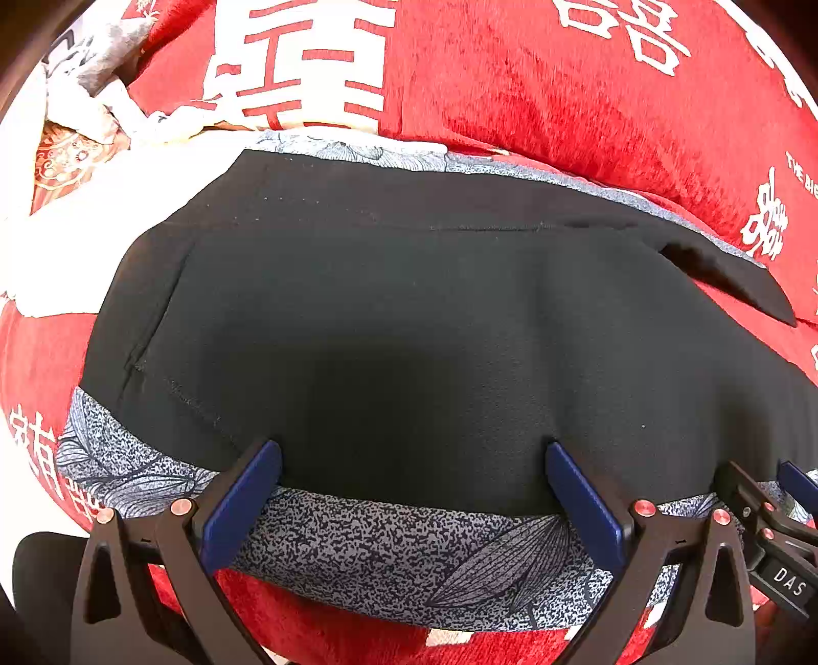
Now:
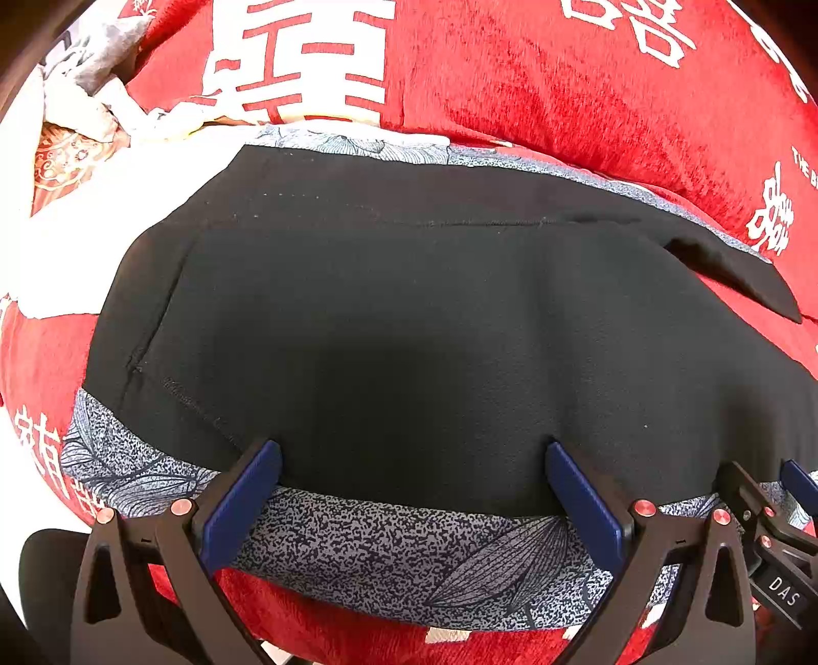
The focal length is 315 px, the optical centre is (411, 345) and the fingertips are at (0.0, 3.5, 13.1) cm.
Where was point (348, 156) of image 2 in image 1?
[347, 162]
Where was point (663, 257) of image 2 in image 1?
[658, 261]
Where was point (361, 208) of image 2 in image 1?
[361, 213]
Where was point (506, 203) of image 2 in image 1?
[504, 209]
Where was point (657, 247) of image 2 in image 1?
[653, 252]
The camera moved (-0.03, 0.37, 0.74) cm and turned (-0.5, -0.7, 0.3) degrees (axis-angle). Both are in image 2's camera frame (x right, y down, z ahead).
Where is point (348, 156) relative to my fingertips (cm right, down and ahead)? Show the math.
In image 1: (347, 162)
Lens distortion: too large to triangulate
Depth by eye ≈ 21.1 cm
Right of the camera ≈ -4.9 cm
Down from the camera ≈ -14.9 cm
Offset = (right, down, depth) - fingertips = (-4.9, -14.9, 21.1) - (0.0, 3.5, 13.1) = (-4.9, -18.4, 8.0) cm
Between the fingers? no
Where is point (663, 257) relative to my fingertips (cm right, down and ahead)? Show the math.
In image 1: (658, 261)
Lens distortion: too large to triangulate
Depth by eye ≈ 15.1 cm
Right of the camera ≈ 16.6 cm
Down from the camera ≈ -5.8 cm
Offset = (right, down, depth) - fingertips = (16.6, -5.8, 15.1) - (0.0, 3.5, 13.1) = (16.6, -9.3, 2.0) cm
Between the fingers? no
